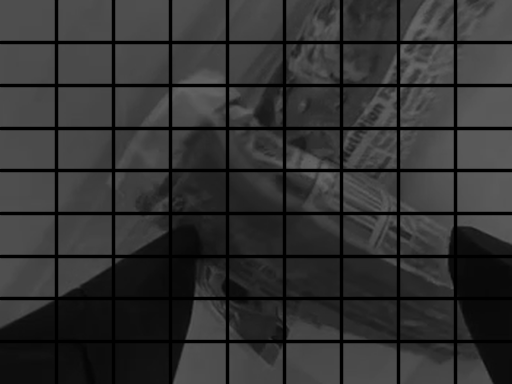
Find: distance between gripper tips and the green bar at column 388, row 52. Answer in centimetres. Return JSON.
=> {"value_cm": 5}
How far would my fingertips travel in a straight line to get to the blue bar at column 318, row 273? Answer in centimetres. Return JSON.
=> {"value_cm": 1}
